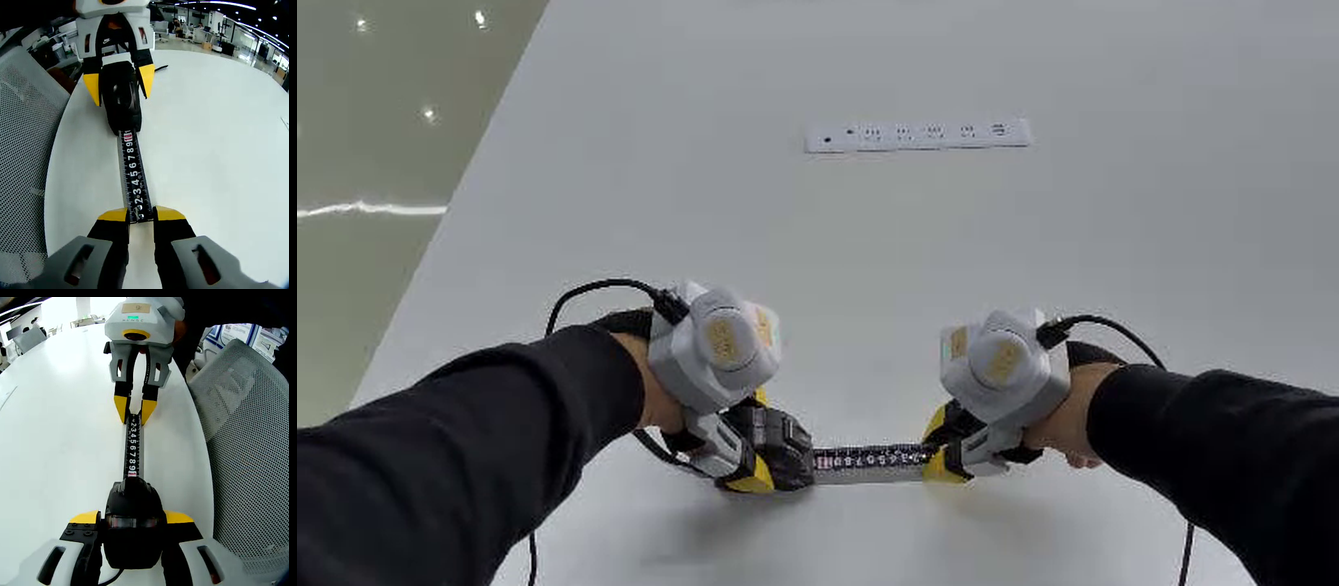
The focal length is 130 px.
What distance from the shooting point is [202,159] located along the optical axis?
0.510ft

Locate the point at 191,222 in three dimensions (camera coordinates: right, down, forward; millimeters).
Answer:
(53, 83, 114)

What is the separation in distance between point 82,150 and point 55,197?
0.079m

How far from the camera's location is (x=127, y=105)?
0.466ft

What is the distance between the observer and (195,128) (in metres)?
0.184

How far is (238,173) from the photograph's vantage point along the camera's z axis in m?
0.141

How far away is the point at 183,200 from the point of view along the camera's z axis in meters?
0.128

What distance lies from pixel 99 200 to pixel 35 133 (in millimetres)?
168

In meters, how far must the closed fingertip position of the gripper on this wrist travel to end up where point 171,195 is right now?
0.035

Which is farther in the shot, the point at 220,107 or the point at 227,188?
the point at 220,107

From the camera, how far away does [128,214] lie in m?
0.094

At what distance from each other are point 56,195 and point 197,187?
0.180m

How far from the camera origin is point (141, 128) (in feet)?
0.606

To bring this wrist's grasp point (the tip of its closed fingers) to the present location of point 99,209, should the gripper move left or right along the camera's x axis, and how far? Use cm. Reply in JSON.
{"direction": "left", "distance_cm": 4.7}

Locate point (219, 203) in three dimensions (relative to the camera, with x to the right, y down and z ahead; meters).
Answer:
(0.090, 0.069, 0.122)

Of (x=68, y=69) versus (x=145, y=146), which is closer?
(x=145, y=146)

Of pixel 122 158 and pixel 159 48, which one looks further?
pixel 159 48

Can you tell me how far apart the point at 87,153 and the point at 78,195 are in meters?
0.061

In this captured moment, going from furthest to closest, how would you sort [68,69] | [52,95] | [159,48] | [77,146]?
[159,48], [68,69], [52,95], [77,146]

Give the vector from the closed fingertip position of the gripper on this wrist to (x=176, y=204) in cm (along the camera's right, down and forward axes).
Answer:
(3.8, -0.1, 0.3)

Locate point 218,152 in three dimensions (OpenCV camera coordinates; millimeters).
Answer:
(106, 11, 160)

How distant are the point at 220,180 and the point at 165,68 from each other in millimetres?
306

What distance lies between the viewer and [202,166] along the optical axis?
0.150 m

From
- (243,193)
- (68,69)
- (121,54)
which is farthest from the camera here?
(68,69)

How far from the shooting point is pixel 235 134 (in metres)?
0.177

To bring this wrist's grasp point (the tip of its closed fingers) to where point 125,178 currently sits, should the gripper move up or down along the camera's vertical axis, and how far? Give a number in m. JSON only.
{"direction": "up", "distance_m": 0.031}
